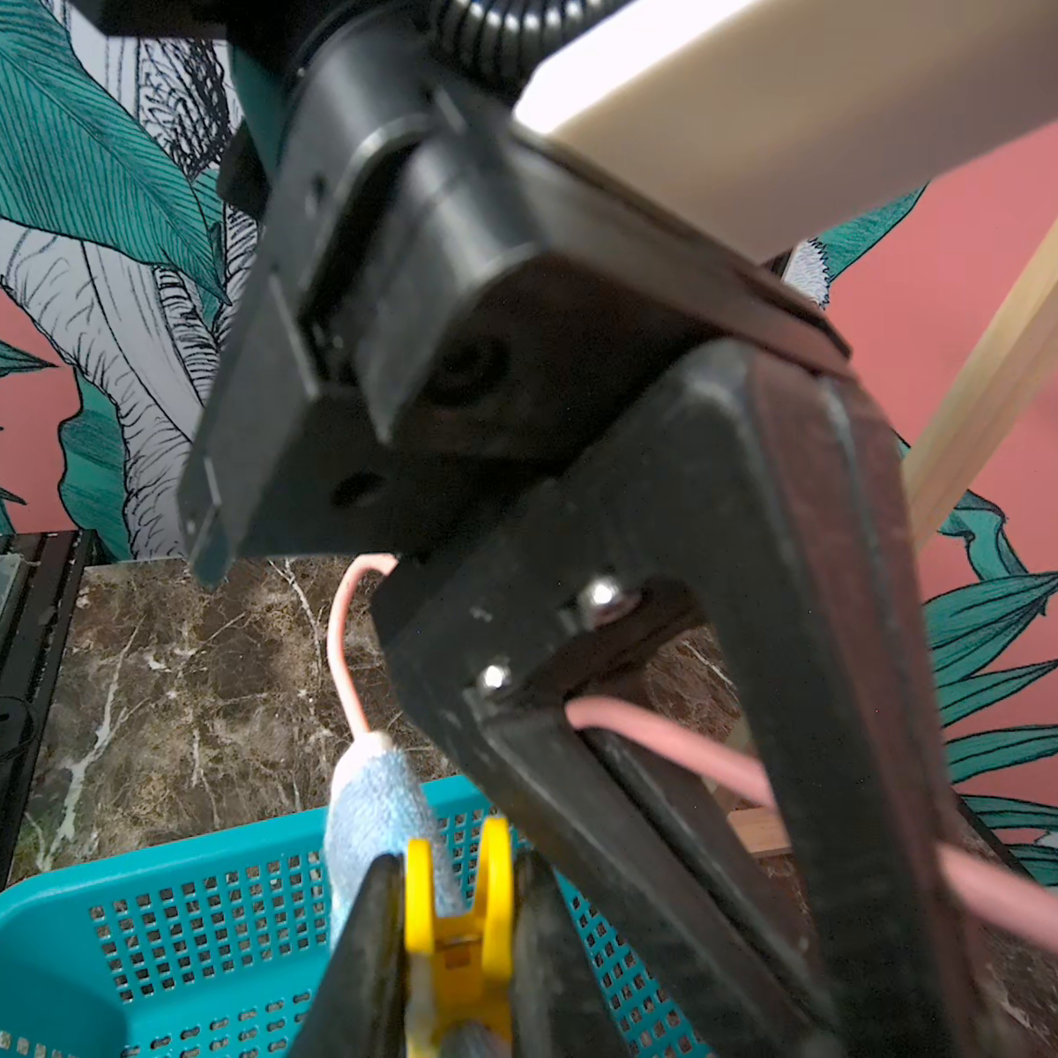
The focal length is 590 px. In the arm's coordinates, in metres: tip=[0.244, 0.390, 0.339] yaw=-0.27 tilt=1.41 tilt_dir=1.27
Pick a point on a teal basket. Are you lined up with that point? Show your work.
Teal basket: pixel (154, 953)
Where the gripper would land if it went straight down: (453, 882)
Error right in the picture ≈ -0.121 m
Error up in the picture ≈ 0.088 m (measured in the arm's xy plane; from this camera angle, the point appears below the landing spot)
Picture right, in the arm's axes = (cos(yaw), sin(yaw)) = (cos(-0.27), sin(-0.27)) = (0.964, -0.267)
Picture up, in the arm's axes = (-sin(yaw), cos(yaw)) = (0.267, 0.964)
Move = error right × picture right + error up × picture up = -0.121 × (0.964, -0.267) + 0.088 × (0.267, 0.964) = (-0.093, 0.117) m
Target = tip + move = (0.244, 0.390) + (-0.093, 0.117) = (0.151, 0.507) m
Distance to move = √((-0.093)² + 0.117²) = 0.149 m
Lined up (within 0.02 m)? 0.149 ≥ 0.02, so no
